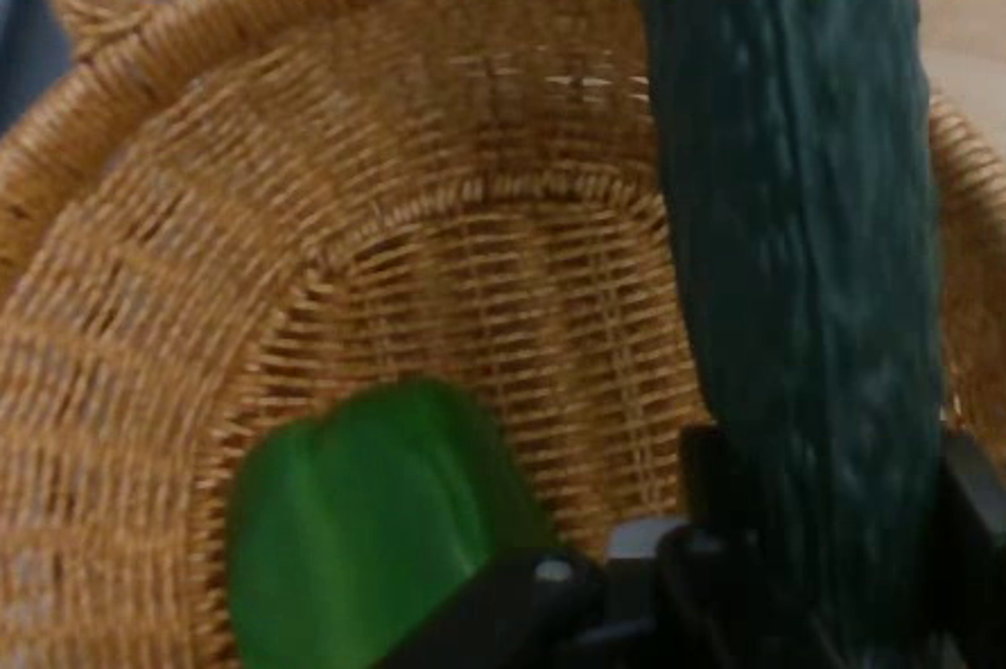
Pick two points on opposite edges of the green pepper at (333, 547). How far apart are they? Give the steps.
Physical size ≈ 7.0 cm
Endpoints: (230, 623), (499, 427)
Size in the image = √((499 − 230)² + (623 − 427)²) = 333 px
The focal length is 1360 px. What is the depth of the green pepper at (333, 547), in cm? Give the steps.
Distance = focal length × physical size / size in the image = 1360 × 7.0 / 333 = 28.6 cm
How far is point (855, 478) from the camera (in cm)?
15.4
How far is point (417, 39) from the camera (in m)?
0.310
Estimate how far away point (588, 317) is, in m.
0.332
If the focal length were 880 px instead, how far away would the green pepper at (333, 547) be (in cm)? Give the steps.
Distance = focal length × physical size / size in the image = 880 × 7.0 / 333 = 18.5 cm
